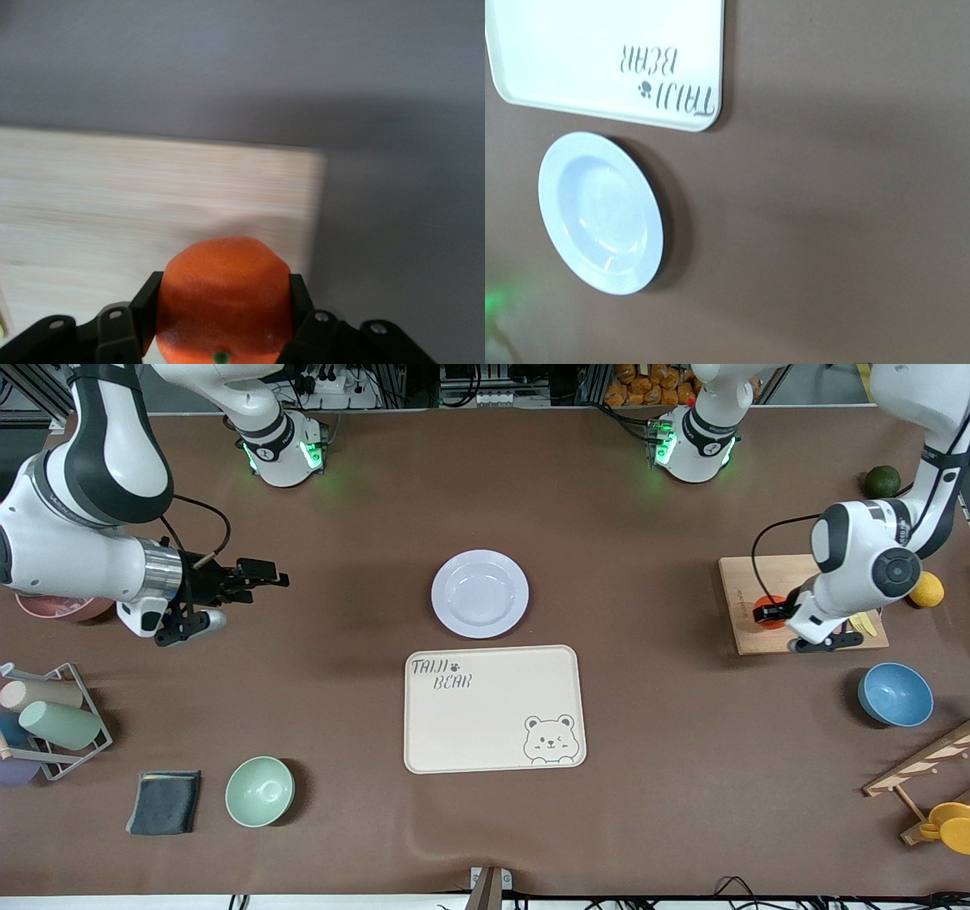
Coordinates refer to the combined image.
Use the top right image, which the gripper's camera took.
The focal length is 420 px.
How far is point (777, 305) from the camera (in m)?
0.491
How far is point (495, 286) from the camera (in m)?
0.787
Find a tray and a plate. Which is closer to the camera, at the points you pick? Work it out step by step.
Tray: pixel (606, 34), depth: about 48.5 cm
Plate: pixel (603, 214), depth: about 57.3 cm
Depths: 48.5 < 57.3
Closer to the camera: tray
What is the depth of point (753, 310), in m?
0.511
